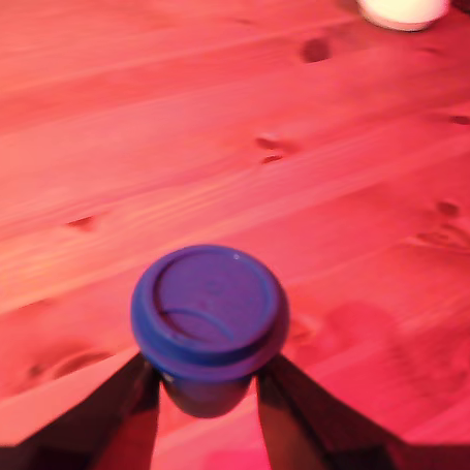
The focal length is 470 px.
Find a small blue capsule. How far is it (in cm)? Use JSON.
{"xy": [210, 315], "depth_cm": 9.8}
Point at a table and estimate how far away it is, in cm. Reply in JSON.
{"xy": [8, 155], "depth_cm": 31.7}
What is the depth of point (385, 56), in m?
0.42
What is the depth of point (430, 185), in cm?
32.6
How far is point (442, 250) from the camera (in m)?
0.29
